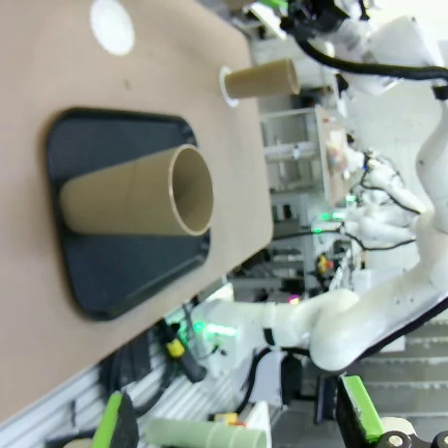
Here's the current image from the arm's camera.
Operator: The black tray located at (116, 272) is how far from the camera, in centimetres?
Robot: 48.7 centimetres
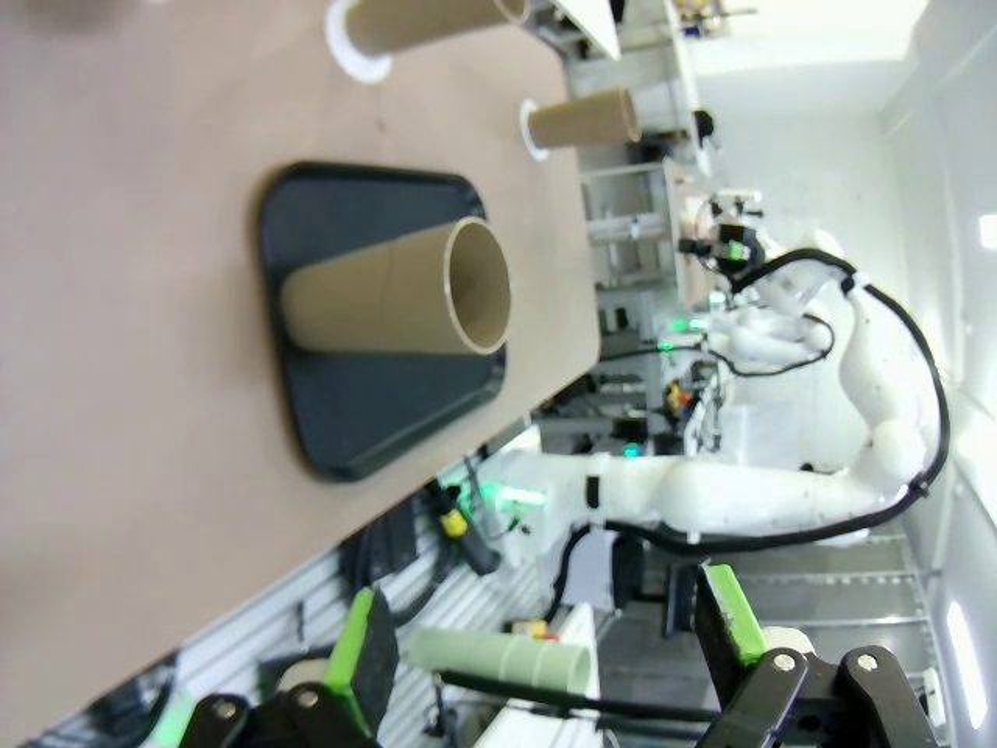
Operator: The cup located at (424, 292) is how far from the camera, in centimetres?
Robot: 32.4 centimetres
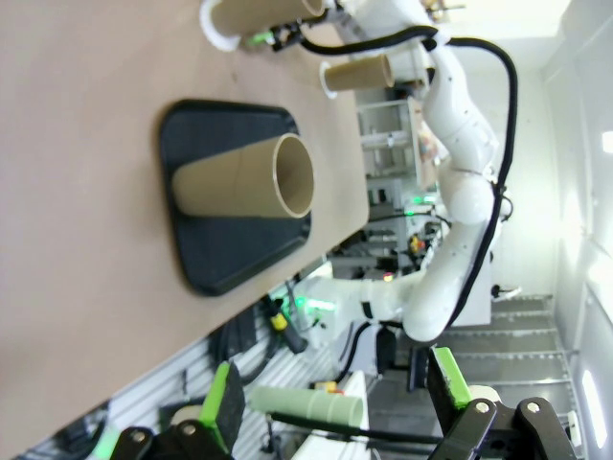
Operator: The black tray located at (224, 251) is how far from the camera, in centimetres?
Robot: 48.7 centimetres
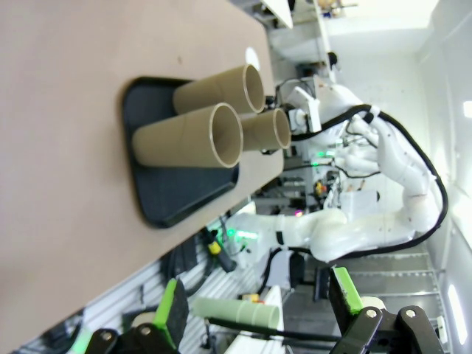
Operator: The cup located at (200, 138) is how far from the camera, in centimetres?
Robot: 32.3 centimetres
